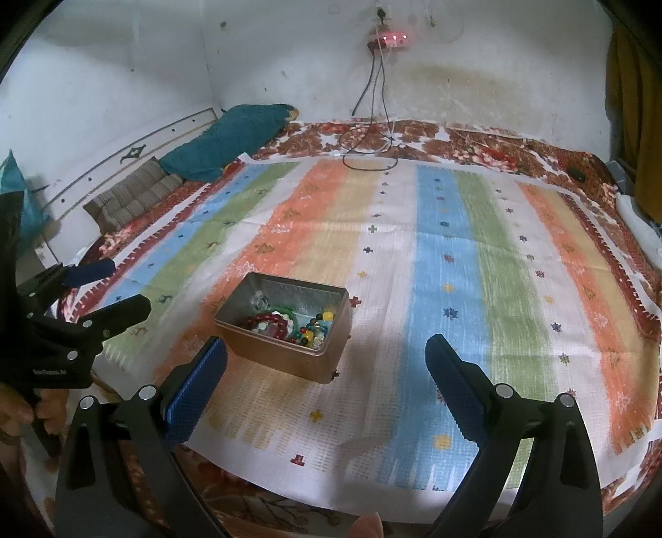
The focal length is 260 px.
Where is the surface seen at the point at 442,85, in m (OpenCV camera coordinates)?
(0.466, -0.769, 0.771)

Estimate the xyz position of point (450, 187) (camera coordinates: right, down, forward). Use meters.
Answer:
(0.317, -0.221, 0.595)

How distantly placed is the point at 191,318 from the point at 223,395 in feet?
0.482

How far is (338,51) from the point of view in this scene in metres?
0.805

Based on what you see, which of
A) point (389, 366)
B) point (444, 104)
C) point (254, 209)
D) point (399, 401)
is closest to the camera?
point (399, 401)

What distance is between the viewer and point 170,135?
909 mm

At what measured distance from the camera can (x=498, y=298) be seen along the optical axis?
327 mm

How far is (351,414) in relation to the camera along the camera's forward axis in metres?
0.233

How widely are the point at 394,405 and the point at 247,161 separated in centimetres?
93.7

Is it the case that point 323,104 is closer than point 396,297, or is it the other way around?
point 396,297

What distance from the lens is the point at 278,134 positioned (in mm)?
1033

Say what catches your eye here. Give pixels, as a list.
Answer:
- red bracelet (269, 322)

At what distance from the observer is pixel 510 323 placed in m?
0.290

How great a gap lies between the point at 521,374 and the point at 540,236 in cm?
36.4

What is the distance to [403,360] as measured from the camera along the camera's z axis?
0.277 metres

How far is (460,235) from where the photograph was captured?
44.0 cm

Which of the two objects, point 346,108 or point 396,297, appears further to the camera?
point 346,108

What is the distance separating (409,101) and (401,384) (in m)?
1.083
